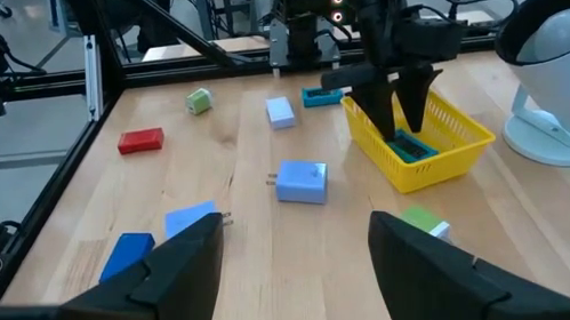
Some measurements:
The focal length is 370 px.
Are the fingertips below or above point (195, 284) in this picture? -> Above
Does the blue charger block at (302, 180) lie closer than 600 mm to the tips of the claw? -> Yes
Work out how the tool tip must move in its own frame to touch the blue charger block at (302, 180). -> 29 mm right, 106 mm down, 292 mm forward
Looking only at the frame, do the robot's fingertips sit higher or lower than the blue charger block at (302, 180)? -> Lower
